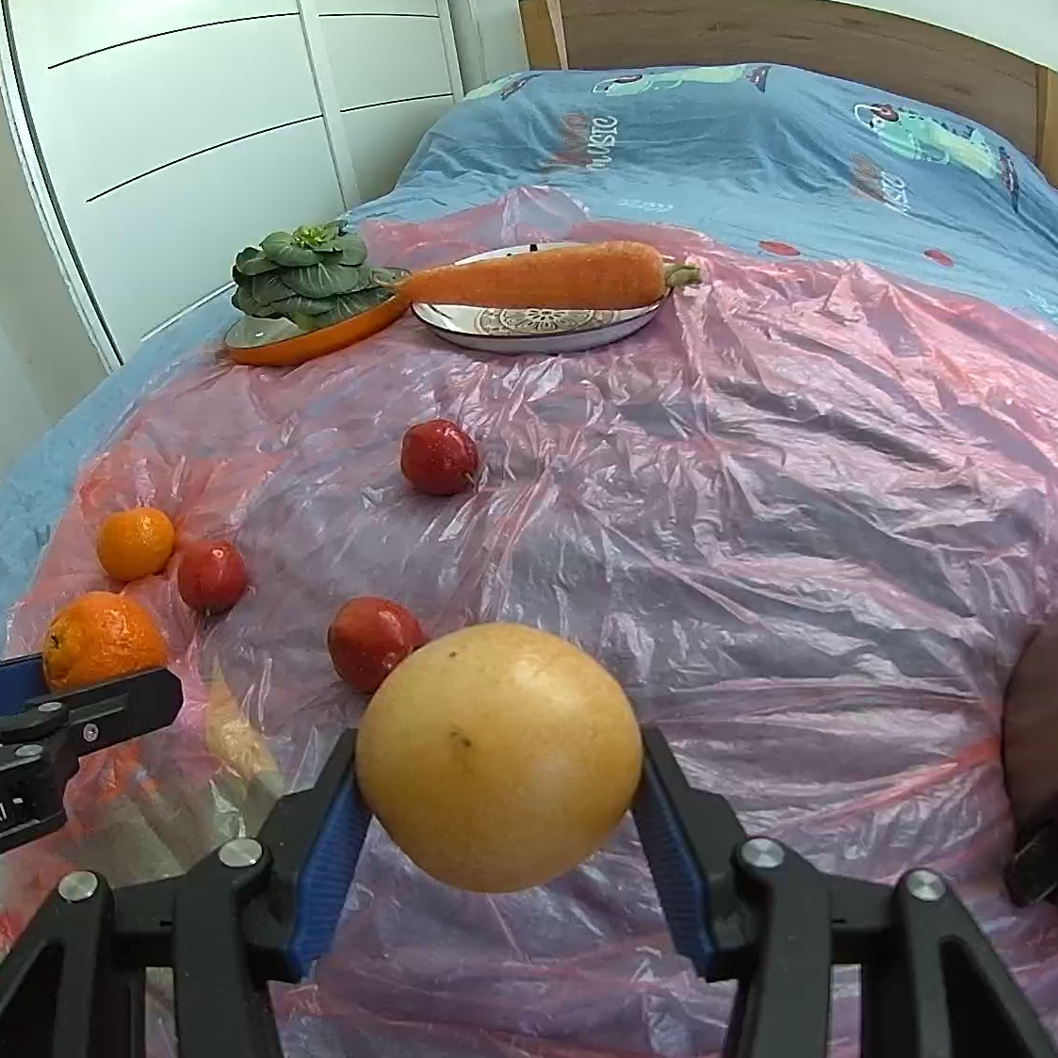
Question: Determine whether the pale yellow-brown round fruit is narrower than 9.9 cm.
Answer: Yes.

